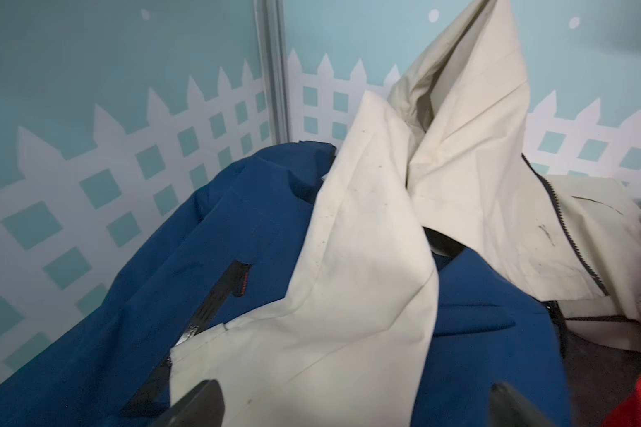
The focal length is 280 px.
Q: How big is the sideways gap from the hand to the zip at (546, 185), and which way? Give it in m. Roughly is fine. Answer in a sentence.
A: The TCP must translate sideways to align with the zip at (546, 185), by 0.23 m right.
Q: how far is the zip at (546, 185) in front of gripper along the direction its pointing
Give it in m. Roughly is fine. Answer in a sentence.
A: The remaining forward travel before the fingers are even with the zip at (546, 185) is 0.26 m.
